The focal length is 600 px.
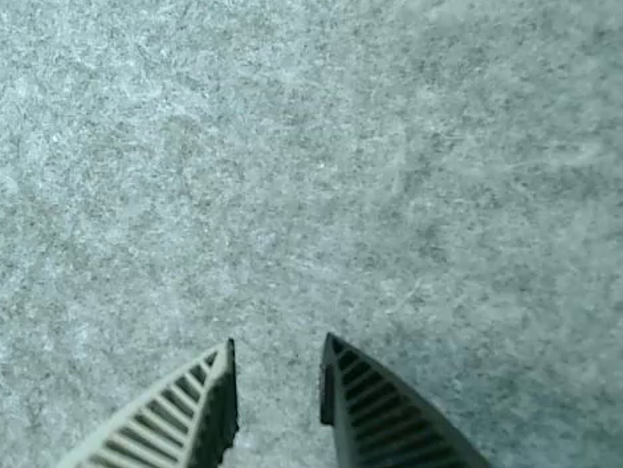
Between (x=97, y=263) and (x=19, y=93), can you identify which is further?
(x=19, y=93)

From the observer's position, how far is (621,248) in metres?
0.138

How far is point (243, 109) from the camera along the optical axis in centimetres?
17.3

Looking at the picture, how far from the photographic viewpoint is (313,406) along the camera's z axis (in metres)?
0.149

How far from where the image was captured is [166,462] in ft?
0.296

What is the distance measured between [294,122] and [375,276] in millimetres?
49

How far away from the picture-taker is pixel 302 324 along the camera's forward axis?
0.507 ft

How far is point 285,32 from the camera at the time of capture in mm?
175

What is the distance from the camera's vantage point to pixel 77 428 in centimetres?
16.6

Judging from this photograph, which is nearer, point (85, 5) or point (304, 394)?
point (304, 394)

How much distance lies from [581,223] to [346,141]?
6.1 cm

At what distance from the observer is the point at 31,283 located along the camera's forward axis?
0.588 feet

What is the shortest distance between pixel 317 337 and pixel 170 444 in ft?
0.210

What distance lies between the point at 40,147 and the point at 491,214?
0.137 m

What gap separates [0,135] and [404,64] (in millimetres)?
130

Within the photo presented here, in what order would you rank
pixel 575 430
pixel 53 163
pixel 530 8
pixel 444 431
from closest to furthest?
1. pixel 444 431
2. pixel 575 430
3. pixel 530 8
4. pixel 53 163

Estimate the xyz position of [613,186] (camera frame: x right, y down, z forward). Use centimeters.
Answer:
(7.0, -1.1, 14.2)

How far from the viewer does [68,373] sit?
170mm

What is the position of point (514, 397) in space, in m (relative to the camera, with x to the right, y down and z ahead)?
(0.047, 0.037, 0.138)

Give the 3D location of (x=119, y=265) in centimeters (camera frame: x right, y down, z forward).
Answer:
(-5.6, 0.9, 17.3)

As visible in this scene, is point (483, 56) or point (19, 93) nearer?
point (483, 56)

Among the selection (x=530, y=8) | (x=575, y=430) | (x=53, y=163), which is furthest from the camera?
(x=53, y=163)

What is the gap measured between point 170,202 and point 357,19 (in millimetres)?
74
